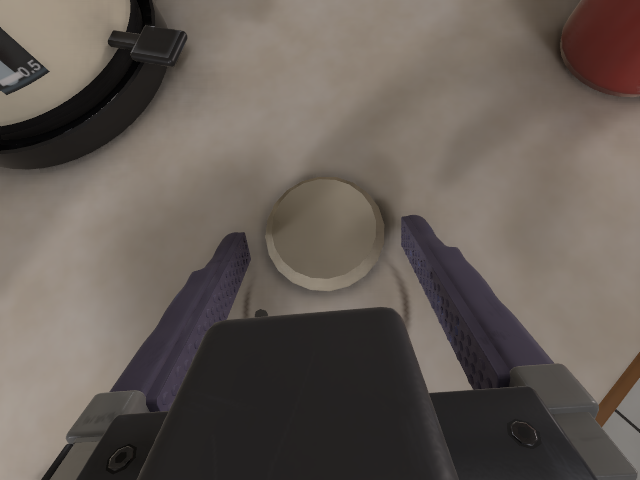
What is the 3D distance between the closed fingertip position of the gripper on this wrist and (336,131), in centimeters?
8.8

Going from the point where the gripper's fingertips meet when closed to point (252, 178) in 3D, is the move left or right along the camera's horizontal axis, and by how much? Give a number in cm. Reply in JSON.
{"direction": "left", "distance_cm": 4.7}

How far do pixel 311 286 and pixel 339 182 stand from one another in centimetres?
6.3

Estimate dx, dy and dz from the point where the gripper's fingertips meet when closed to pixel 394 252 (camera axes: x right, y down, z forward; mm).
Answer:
(43, 8, 22)

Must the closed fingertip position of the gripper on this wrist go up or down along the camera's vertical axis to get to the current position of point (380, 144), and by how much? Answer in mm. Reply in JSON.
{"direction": "up", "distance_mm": 62}

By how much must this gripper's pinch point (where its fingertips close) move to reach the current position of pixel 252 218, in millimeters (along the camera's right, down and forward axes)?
(-45, -13, 35)

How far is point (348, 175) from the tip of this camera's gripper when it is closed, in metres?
0.058

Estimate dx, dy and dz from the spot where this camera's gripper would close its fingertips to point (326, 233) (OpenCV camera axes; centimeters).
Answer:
(0.2, -0.3, 1.1)

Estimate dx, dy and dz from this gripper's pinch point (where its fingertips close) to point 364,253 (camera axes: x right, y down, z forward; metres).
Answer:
(0.023, 0.008, 0.006)

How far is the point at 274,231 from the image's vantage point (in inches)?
7.20

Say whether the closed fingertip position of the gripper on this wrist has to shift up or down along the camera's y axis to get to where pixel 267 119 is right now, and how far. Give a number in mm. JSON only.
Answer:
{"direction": "up", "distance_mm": 84}

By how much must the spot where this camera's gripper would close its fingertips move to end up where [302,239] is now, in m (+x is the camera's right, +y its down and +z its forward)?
(-0.012, 0.001, 0.012)

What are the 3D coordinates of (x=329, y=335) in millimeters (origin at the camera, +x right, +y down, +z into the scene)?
(1, 14, 45)

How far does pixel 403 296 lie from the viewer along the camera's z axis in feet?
0.597

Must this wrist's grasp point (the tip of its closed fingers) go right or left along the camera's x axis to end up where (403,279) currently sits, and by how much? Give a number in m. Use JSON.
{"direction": "right", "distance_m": 0.047}

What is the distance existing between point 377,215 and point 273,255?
0.211 ft

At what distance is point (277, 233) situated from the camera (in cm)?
18.2

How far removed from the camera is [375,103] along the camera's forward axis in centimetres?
22.0

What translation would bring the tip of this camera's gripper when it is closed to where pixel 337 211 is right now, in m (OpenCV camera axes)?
(0.008, -0.016, 0.015)

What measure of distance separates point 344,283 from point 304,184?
63 millimetres
